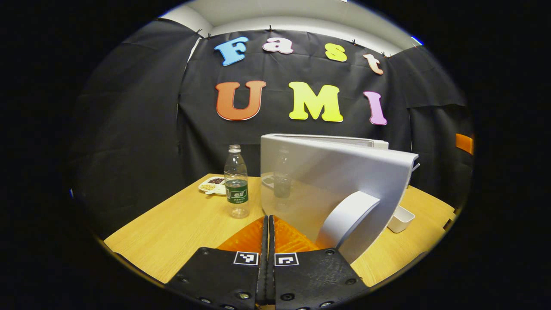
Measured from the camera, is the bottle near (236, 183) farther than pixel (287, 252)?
yes
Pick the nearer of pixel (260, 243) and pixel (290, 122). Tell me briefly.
Of pixel (260, 243) and pixel (290, 122), nearest the camera position is pixel (260, 243).
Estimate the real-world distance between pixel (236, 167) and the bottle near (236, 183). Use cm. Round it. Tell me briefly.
distance from pixel (236, 167) to the bottle near (236, 183) is roughly 4 cm
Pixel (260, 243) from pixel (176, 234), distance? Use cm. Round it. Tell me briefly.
Between pixel (260, 243) and pixel (176, 234), the distance is 28 cm.
